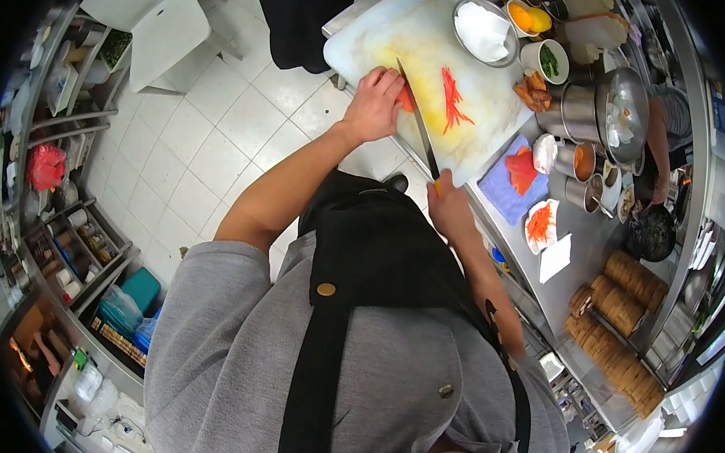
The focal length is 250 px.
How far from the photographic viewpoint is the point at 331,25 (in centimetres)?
36.1

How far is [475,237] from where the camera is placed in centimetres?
37.2

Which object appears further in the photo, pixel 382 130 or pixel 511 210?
pixel 511 210

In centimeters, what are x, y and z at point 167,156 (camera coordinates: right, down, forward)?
(-115.0, -41.2, 110.7)

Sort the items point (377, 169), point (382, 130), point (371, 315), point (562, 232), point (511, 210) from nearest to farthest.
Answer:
point (371, 315) < point (382, 130) < point (511, 210) < point (562, 232) < point (377, 169)

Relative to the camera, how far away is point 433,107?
431mm

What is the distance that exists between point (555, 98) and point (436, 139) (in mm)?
316

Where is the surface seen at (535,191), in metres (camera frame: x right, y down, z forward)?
(0.446, -0.091, 0.533)

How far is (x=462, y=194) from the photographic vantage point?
0.392m

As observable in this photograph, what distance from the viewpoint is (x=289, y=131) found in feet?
3.803

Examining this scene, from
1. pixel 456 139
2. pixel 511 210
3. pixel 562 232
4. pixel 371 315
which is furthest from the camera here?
pixel 562 232

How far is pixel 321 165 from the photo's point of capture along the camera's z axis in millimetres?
350

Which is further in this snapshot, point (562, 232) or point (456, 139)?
point (562, 232)

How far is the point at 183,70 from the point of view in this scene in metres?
0.792

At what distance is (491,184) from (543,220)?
226 mm

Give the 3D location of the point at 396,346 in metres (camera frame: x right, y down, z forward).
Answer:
(0.026, 0.092, 0.175)

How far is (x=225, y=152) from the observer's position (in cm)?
114.8

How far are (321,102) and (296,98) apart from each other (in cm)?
12.9

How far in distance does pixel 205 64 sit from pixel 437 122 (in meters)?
1.256

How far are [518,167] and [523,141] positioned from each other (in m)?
0.067

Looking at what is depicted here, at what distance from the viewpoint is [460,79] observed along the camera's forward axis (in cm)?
40.9

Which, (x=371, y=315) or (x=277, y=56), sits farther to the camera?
(x=277, y=56)

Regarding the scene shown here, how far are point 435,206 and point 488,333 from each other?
0.752 feet
